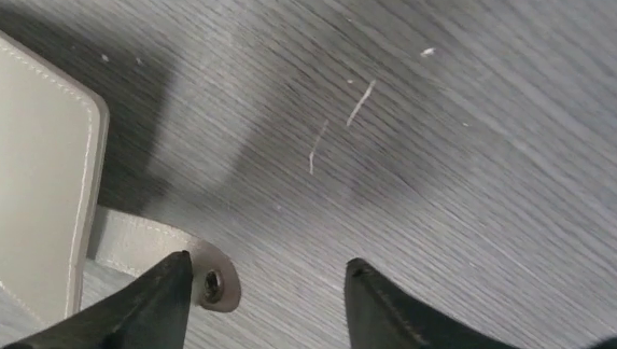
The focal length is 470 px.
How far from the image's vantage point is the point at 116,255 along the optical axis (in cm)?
15.9

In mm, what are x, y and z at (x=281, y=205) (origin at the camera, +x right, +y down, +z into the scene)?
(-10, 12, 173)

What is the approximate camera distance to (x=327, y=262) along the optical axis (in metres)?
0.183

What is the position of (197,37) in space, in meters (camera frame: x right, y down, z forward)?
(-0.035, -0.043, 0.148)

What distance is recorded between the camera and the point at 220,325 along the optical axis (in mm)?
205

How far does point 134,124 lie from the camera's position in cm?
16.3

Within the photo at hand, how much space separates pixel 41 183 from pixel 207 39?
7.0cm

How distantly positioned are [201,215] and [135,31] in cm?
7.0

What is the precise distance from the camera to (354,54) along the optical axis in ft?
0.480

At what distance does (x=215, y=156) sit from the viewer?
0.166 meters

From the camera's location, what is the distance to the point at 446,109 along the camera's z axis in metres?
0.151

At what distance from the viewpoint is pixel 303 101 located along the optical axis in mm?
154

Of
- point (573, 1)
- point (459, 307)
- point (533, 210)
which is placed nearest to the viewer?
point (573, 1)

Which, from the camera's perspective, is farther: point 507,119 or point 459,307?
point 459,307

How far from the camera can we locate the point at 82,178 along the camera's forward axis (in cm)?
13.4

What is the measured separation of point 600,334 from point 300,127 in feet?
0.473

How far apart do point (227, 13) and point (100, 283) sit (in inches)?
5.23

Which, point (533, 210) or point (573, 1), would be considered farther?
point (533, 210)

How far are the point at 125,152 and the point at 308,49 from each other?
77mm

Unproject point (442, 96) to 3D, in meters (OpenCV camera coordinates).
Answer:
(0.041, -0.024, 0.150)

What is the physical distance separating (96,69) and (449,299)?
0.513ft

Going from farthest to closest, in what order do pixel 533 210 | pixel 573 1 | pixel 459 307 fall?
pixel 459 307
pixel 533 210
pixel 573 1
